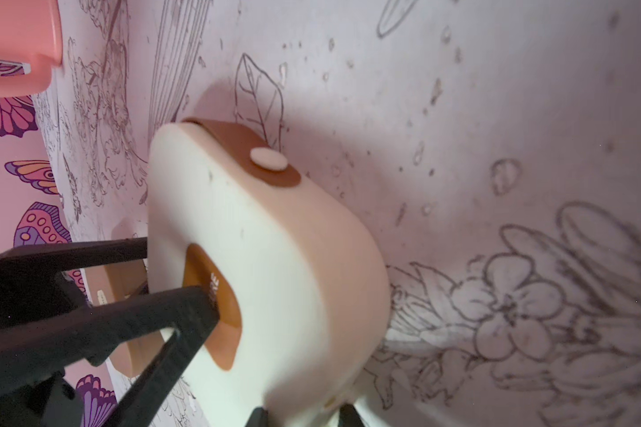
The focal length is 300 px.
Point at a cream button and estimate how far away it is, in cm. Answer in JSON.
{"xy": [269, 159], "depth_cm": 9.4}
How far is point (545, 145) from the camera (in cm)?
5.5
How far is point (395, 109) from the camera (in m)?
0.073
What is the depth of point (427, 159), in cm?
7.0
